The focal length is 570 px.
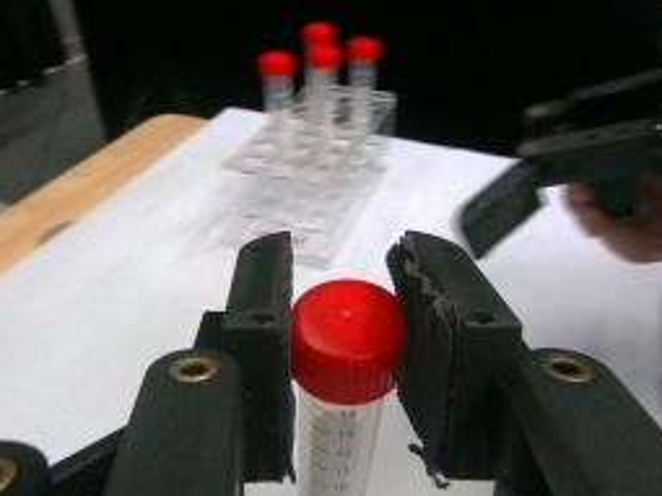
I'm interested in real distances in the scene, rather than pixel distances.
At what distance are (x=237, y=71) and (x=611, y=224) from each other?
1224 millimetres

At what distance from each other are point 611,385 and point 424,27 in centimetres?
103.8

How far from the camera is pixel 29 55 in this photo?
2.281 m

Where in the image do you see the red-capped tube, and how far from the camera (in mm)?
(341,380), 85 mm

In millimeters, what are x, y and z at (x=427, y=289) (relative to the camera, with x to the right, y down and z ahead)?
(14, 6, 86)

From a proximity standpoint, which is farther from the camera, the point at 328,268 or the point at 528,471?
the point at 328,268

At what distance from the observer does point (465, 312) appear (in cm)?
7.6

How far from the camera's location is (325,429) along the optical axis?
0.309ft

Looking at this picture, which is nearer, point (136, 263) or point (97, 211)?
point (136, 263)

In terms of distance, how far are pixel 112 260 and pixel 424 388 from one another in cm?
37.6

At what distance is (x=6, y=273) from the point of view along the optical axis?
1.311ft

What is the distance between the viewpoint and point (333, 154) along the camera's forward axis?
410mm

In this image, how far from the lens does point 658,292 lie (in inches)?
15.51

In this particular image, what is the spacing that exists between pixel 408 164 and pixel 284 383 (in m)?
0.474

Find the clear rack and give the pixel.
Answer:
[302,172]

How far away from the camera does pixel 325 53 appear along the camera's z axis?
0.412m

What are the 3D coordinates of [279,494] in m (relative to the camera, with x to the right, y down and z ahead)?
(-0.026, 0.121, 0.272)

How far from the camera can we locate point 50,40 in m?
2.360
